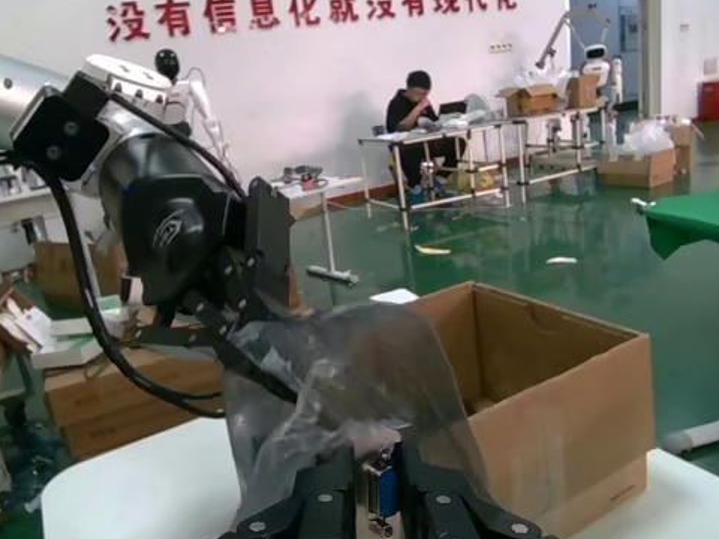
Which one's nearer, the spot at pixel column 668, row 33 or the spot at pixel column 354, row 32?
spot at pixel column 354, row 32
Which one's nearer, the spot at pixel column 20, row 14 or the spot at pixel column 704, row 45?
spot at pixel column 20, row 14
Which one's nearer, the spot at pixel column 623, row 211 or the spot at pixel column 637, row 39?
spot at pixel column 623, row 211
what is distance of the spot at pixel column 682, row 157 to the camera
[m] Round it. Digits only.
4.8
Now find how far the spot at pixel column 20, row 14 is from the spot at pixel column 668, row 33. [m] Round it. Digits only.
6.5
